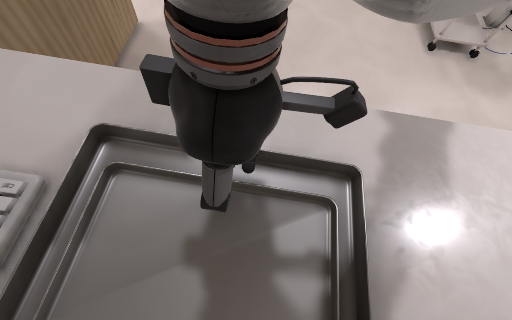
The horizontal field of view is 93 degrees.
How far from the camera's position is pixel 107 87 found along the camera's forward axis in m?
0.361

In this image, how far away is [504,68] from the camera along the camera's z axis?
190.0cm

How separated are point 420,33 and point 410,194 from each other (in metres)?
2.292

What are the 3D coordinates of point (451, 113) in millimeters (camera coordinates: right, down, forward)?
(1314, -313, 1639)

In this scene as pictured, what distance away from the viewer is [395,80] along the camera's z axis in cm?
172.8

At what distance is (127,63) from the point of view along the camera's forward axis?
5.144 ft

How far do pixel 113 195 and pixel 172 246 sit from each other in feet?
0.309

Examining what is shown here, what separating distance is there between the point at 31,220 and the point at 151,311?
171 mm

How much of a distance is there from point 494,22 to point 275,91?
119.93 inches

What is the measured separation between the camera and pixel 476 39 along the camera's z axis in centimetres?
181.4

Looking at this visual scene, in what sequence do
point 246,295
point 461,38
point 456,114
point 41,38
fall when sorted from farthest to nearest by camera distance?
point 461,38 > point 456,114 > point 41,38 > point 246,295

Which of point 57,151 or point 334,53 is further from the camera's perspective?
point 334,53

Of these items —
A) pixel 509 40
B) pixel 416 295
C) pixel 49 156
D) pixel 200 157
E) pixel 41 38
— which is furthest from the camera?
pixel 509 40

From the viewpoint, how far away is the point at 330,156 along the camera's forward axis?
34.4 cm

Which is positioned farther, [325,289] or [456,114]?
[456,114]

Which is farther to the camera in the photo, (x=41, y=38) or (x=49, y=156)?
(x=41, y=38)

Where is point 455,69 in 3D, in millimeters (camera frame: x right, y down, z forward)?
(1506, -683, 1840)

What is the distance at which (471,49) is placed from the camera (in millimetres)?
1967

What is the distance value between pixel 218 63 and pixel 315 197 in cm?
22.4

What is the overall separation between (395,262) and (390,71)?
1.847 meters

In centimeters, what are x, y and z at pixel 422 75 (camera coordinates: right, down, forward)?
(121.4, -61.6, 177.7)

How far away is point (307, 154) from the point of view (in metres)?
0.342

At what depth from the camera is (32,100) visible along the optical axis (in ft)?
1.113
